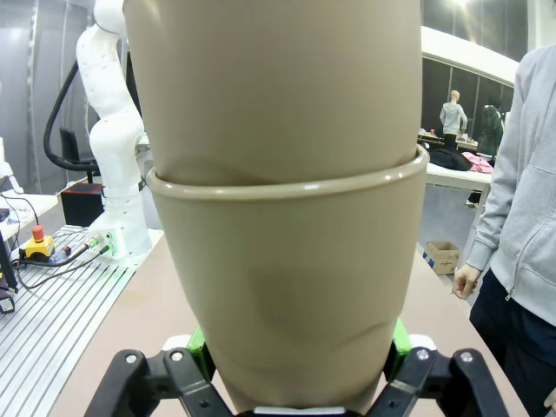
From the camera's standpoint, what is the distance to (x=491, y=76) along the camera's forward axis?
498.1 centimetres

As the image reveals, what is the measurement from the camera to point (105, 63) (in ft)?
2.069

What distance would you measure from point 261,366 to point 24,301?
0.828m

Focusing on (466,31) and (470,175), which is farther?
(466,31)

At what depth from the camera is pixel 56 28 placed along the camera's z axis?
2.897m

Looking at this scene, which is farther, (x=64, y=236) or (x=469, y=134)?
(x=469, y=134)

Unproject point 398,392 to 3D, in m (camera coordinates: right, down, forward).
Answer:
(0.034, 0.049, 0.075)

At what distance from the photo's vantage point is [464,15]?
4450 millimetres

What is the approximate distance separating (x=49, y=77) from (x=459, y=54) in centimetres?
714.4

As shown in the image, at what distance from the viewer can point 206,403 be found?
0.250ft

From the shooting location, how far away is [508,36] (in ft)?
14.179

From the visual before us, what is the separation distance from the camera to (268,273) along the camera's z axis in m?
0.062

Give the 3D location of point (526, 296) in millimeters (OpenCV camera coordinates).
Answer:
(469, 146, 444)

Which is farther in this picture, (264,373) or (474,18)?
(474,18)

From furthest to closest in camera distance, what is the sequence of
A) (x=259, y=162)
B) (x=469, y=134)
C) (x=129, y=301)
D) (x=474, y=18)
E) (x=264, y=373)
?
1. (x=469, y=134)
2. (x=474, y=18)
3. (x=129, y=301)
4. (x=264, y=373)
5. (x=259, y=162)

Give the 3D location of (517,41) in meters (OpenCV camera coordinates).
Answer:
(4.937, -3.678, 4.302)

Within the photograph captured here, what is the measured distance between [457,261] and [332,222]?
2585 mm

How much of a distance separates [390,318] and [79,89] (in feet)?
17.501

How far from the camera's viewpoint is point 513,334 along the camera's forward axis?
46.8 centimetres

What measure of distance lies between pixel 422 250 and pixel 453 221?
114.6 centimetres

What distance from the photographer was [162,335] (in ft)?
1.309

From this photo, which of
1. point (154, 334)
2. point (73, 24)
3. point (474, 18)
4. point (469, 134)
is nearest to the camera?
point (154, 334)

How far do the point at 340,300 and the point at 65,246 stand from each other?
1038 mm
